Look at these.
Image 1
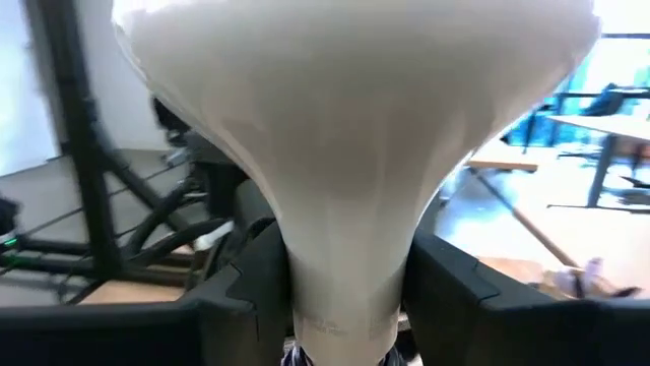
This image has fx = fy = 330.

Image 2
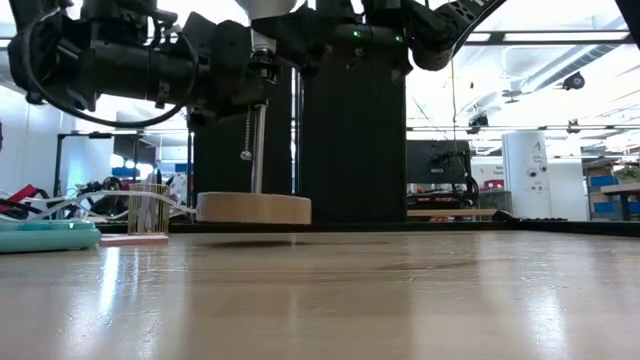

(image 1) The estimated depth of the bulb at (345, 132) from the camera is 55 mm.
